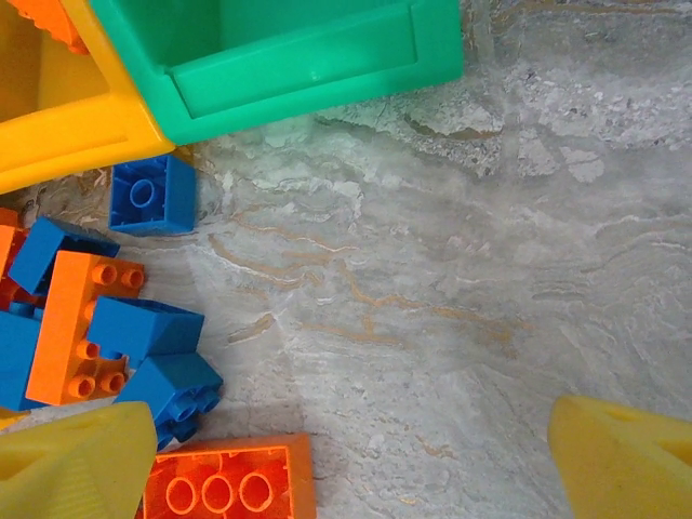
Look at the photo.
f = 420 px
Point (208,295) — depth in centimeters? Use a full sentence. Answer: Judging by eye, point (208,295) is 19.4 cm from the camera.
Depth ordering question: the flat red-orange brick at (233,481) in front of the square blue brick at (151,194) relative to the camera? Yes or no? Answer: yes
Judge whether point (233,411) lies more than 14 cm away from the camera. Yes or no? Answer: yes
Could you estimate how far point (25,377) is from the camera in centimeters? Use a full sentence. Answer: The scene depth at point (25,377) is 17.7 cm.
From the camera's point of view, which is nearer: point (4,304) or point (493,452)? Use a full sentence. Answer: The nearer to the camera, of point (4,304) and point (493,452), is point (493,452).
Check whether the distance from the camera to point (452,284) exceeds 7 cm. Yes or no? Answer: yes
